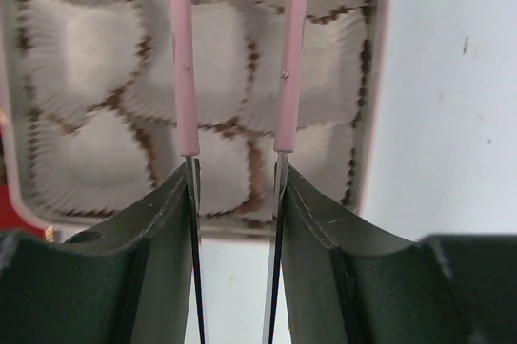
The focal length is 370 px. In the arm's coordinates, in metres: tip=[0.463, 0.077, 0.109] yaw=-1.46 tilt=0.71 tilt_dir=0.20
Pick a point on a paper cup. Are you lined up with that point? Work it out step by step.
Paper cup: pixel (86, 52)
Spot straight below the gripper: (245, 136)
Gap right in the image: about -0.098 m
Gap up in the image: about 0.046 m
Image right, in the arm's axes = (cos(yaw), sin(yaw)) = (cos(-1.46), sin(-1.46)) = (0.111, -0.994)
Image up, in the arm's axes = (-sin(yaw), cos(yaw)) = (0.994, 0.111)
Move = gap right * image right + gap up * image up = -0.098 * (0.111, -0.994) + 0.046 * (0.994, 0.111) = (0.035, 0.103) m
Target = tip + move = (0.463, 0.077) + (0.035, 0.103) = (0.498, 0.180) m
Length of the move = sqrt(0.035^2 + 0.103^2) = 0.109 m
Lined up (within 0.02 m)? 0.109 >= 0.02, so no
